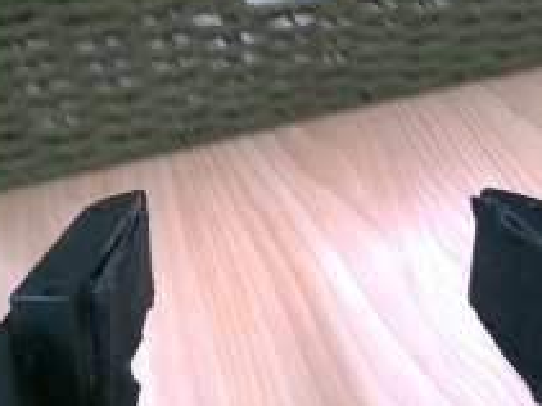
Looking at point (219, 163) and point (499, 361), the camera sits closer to point (499, 361).
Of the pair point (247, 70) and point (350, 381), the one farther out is point (247, 70).
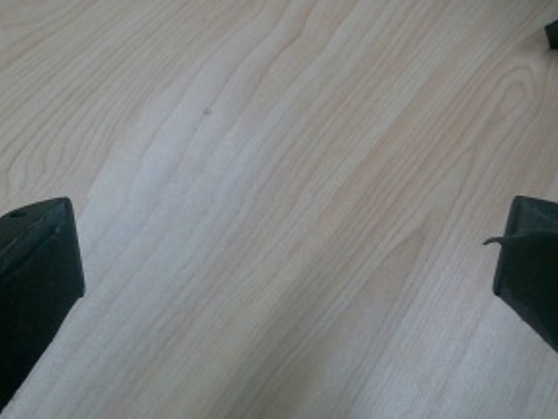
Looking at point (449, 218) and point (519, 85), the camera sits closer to point (449, 218).
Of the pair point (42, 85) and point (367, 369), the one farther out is point (42, 85).
